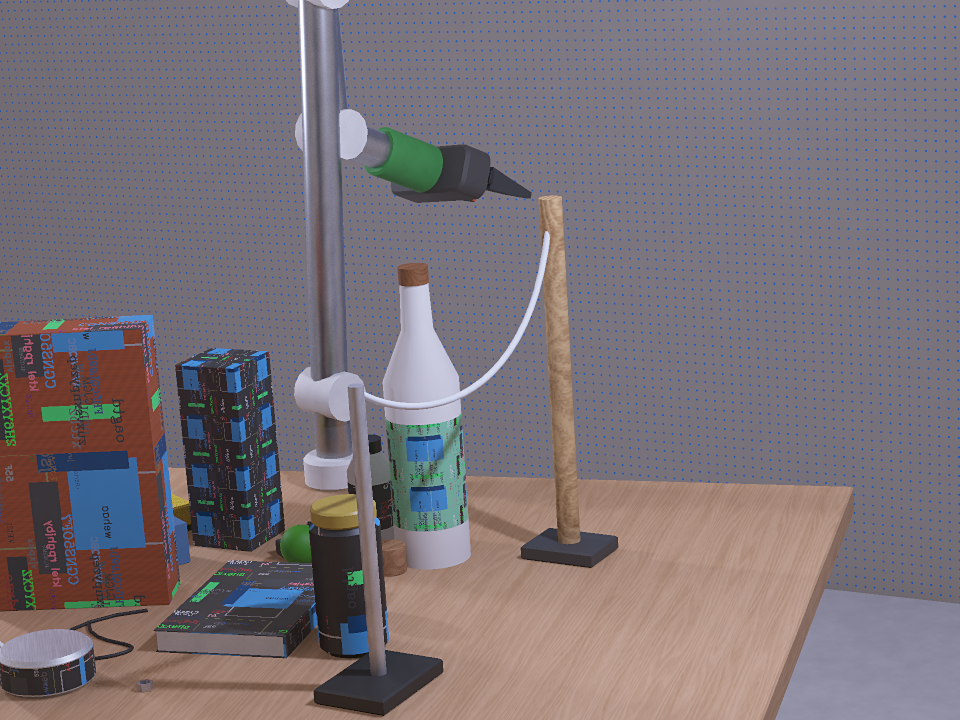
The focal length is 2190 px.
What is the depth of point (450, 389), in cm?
214.9
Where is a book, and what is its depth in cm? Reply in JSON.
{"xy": [244, 612], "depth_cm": 203.6}
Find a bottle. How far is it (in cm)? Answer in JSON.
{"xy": [425, 436], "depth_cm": 214.6}
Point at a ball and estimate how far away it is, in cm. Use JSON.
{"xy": [296, 544], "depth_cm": 218.9}
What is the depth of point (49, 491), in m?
2.11
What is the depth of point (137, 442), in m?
2.09
